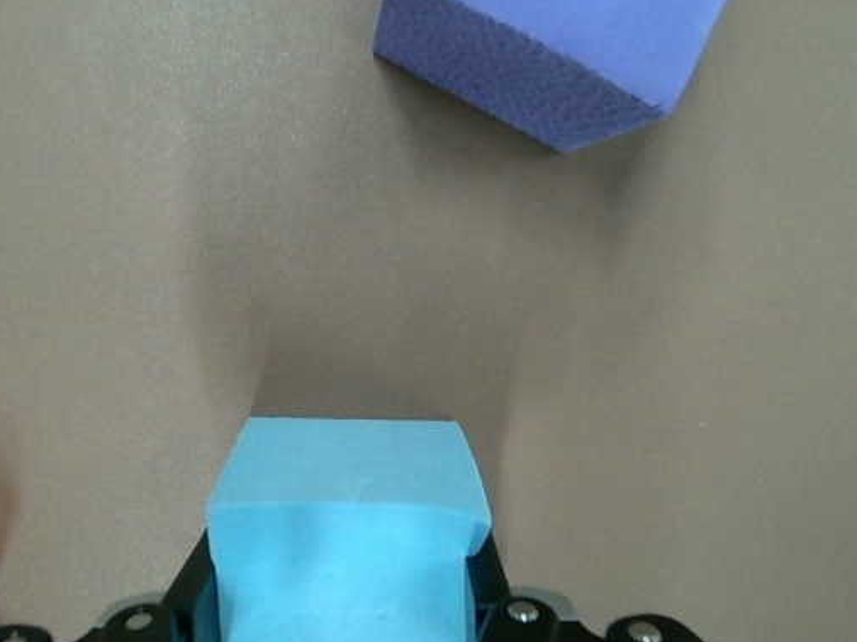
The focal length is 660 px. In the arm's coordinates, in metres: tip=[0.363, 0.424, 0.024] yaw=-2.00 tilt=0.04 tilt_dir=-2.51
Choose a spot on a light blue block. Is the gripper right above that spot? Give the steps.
Light blue block: at (348, 573)
Where the gripper would land: (347, 552)
Error right in the picture ≈ 0.000 m
Error up in the picture ≈ 0.013 m (as if seen from straight overhead; perspective puts the point's pixel below the landing spot)
Picture right, in the arm's axes = (cos(yaw), sin(yaw)) = (cos(-2.00), sin(-2.00)) = (-0.416, -0.909)
Picture up, in the arm's axes = (-sin(yaw), cos(yaw)) = (0.909, -0.416)
Move = error right × picture right + error up × picture up = 0.000 × (-0.416, -0.909) + 0.013 × (0.909, -0.416) = (0.012, -0.005) m
Goal = tip + move = (0.363, 0.424) + (0.012, -0.005) = (0.375, 0.419) m
Distance to move = √(0.012² + (-0.005)²) = 0.013 m
Lined up (within 0.02 m)? 0.013 < 0.02, so yes
